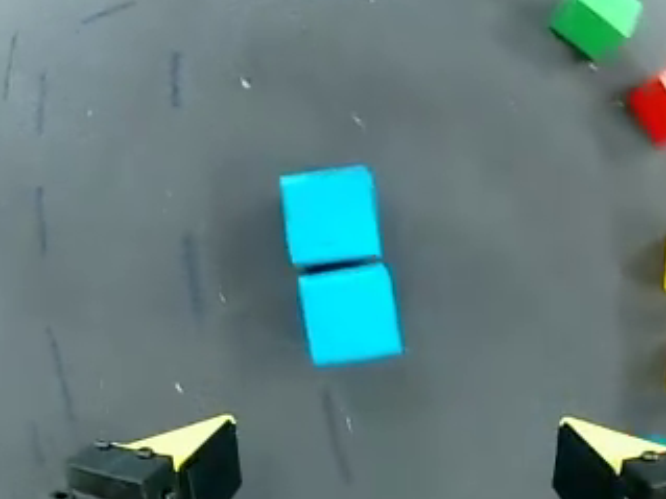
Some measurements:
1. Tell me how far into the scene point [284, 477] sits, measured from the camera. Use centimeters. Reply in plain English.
17.4 cm from the camera.
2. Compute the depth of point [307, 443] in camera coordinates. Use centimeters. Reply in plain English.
Its depth is about 17.4 cm.
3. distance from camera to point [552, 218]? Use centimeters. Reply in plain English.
Its depth is about 17.5 cm.
